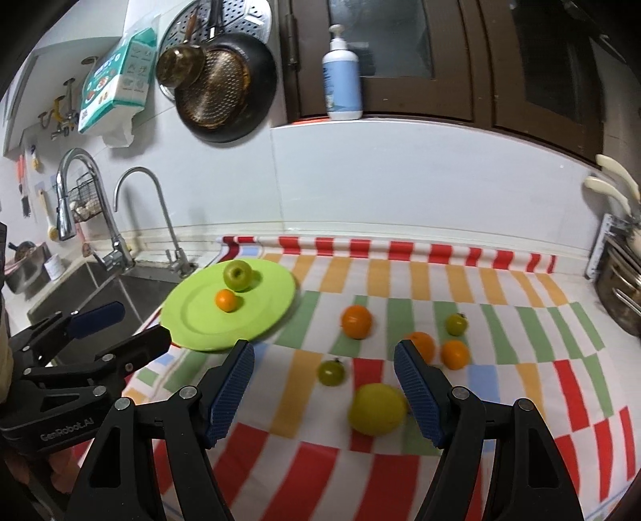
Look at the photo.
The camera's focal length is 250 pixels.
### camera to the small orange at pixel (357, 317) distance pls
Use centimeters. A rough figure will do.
28

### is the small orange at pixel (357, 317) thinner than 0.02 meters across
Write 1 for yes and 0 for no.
0

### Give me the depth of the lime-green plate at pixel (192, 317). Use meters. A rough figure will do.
0.34

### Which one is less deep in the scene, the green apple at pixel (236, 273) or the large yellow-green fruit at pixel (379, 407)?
large yellow-green fruit

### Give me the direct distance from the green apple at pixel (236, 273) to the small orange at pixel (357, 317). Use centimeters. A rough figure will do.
20

